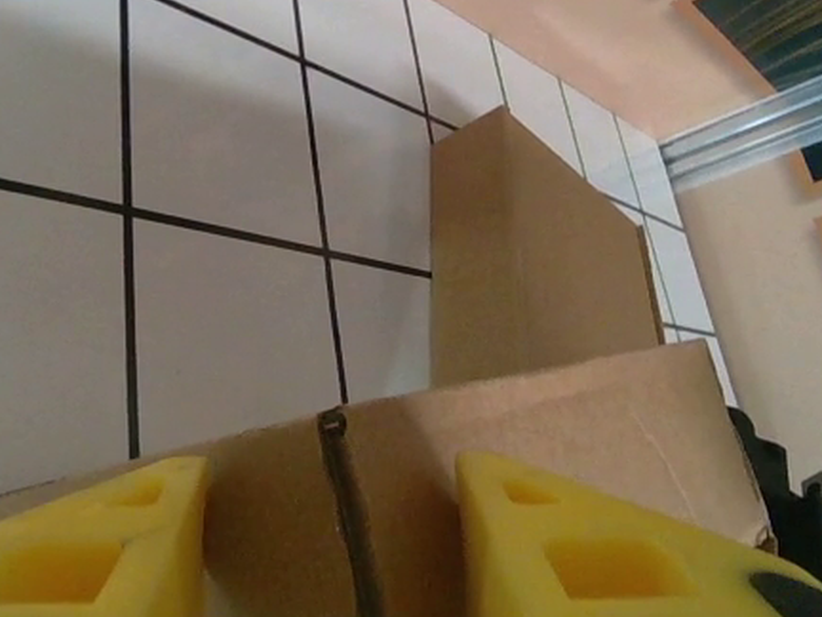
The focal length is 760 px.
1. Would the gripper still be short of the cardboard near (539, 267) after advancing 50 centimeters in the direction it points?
no
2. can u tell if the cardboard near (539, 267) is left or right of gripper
right
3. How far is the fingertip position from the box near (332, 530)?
14 millimeters
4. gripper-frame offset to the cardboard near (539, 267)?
106 millimeters to the right, 110 millimeters down, 247 millimeters forward
